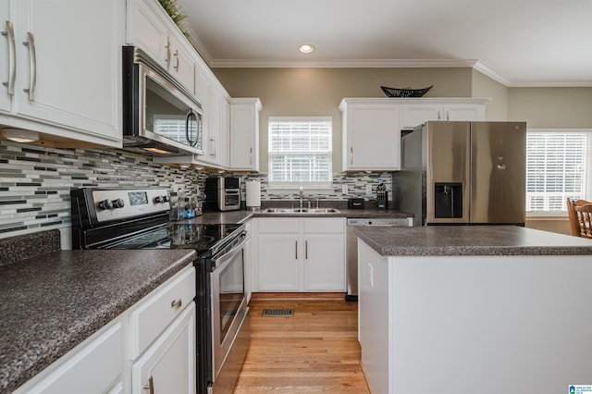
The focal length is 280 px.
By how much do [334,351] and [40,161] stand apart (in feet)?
6.58

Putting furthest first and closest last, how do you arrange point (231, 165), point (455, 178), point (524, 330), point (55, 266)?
point (231, 165) → point (455, 178) → point (524, 330) → point (55, 266)

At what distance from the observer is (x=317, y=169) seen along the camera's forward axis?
3.55m

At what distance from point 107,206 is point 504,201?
311cm

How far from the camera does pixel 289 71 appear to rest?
3479 millimetres

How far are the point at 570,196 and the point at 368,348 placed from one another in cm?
414

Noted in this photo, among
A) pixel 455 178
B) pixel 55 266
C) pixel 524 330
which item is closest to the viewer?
pixel 55 266

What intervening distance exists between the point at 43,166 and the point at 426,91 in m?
3.40

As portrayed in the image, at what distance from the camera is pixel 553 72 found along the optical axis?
11.9 feet

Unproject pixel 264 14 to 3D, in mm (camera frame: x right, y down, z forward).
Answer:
(-283, -1622, 2520)

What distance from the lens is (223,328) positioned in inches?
56.6

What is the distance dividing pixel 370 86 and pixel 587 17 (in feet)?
6.47

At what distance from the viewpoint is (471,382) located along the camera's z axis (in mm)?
1193

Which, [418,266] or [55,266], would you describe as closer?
[55,266]

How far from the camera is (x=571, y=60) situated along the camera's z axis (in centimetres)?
334

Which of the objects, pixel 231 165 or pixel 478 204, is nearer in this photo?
pixel 478 204

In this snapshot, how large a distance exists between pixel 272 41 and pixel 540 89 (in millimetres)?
3740

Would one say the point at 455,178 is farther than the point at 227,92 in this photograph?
No

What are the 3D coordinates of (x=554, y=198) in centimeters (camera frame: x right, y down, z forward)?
(357, 2, 392)

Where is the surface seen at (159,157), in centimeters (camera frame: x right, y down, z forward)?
(-100, -29, 209)

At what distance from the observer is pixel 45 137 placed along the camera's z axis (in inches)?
40.9

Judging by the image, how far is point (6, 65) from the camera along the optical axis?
2.43 feet

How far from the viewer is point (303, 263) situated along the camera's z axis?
2928 millimetres
